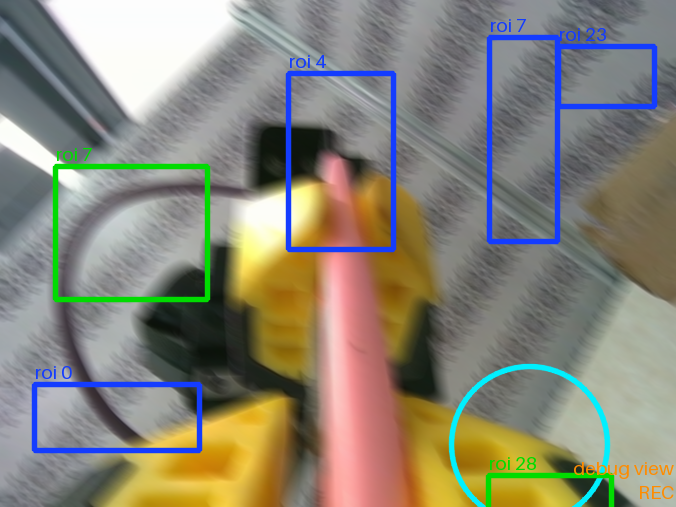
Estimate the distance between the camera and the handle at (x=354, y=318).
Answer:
8.5 cm
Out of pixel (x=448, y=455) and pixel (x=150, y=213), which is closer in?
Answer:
Pixel (x=448, y=455)
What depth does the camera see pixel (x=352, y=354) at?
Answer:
7.9 cm
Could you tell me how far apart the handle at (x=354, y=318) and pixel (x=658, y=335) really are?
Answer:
66.3 cm
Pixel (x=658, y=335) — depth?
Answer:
57.0 cm
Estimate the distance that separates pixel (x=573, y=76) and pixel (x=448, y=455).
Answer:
64.7 cm
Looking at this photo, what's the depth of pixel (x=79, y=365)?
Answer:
19.0 cm
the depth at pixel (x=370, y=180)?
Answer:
11.1 cm
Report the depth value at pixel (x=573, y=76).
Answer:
56.7 cm
